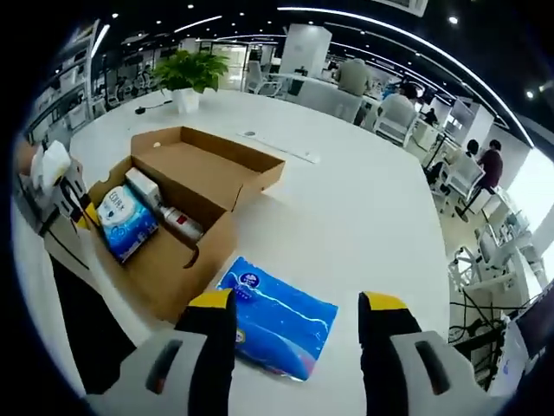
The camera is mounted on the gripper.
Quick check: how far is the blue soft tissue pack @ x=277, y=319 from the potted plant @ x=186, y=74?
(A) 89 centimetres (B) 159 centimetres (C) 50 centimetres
A
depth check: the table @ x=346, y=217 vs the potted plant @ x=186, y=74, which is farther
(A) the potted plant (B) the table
A
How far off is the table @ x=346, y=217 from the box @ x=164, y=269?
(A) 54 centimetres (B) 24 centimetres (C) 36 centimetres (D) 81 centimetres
C
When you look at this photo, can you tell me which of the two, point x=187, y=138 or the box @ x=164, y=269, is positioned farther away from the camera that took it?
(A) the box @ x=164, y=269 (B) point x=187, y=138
B
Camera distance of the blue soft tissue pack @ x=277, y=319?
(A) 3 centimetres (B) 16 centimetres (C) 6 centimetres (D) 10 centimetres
B
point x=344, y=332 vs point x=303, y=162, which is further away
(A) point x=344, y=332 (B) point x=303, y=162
B
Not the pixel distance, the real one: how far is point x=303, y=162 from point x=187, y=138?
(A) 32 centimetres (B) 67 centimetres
A
